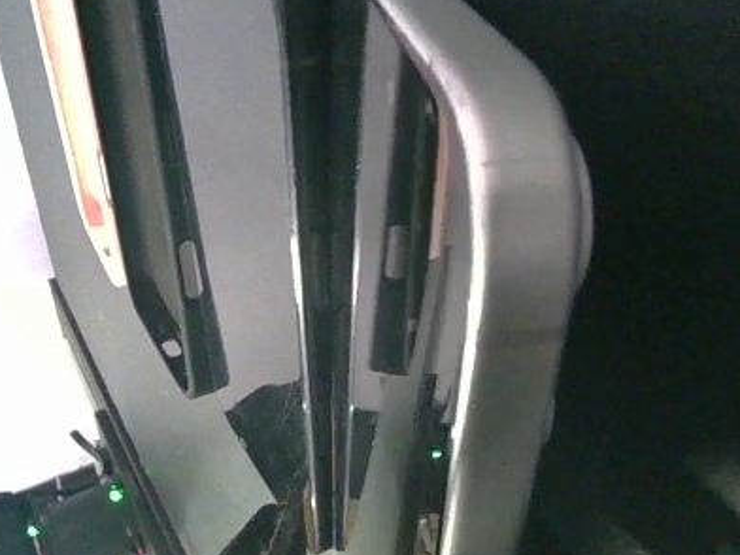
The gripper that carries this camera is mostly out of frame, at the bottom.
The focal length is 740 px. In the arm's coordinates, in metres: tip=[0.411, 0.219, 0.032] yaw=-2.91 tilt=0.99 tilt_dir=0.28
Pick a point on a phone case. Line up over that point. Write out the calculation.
Phone case: pixel (238, 4)
Spot straight below the gripper: (526, 470)
Error right in the image ≈ -0.068 m
Error up in the image ≈ 0.057 m
Image right, in the arm's axes = (cos(yaw), sin(yaw)) = (cos(-2.91), sin(-2.91)) = (-0.973, -0.230)
Image up, in the arm's axes = (-sin(yaw), cos(yaw)) = (0.230, -0.973)
Move = error right × image right + error up × image up = -0.068 × (-0.973, -0.230) + 0.057 × (0.230, -0.973) = (0.079, -0.040) m
Target = tip + move = (0.411, 0.219) + (0.079, -0.040) = (0.490, 0.179) m
Distance to move = √(0.079² + (-0.040)²) = 0.089 m
Lined up already (within 0.02 m)? 0.089 ≥ 0.02, so no
